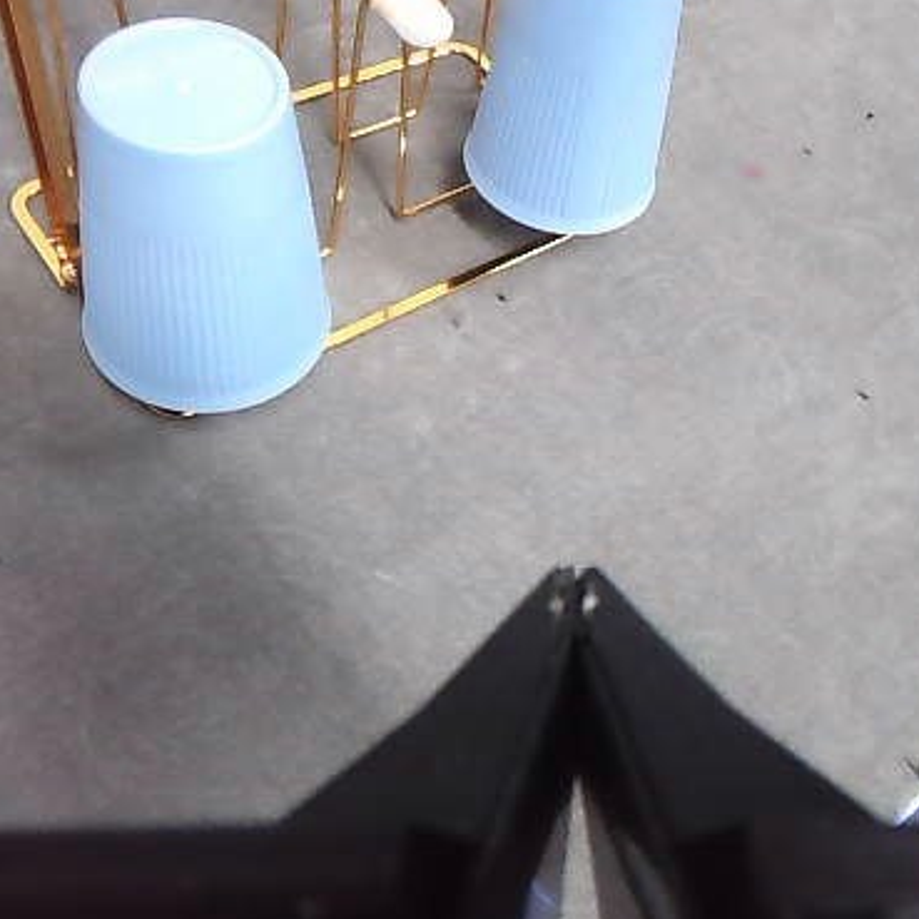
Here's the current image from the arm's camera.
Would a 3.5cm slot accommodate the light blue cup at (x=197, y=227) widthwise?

No

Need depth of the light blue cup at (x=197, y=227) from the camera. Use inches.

12.9in

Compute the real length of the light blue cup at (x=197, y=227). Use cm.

12.8cm

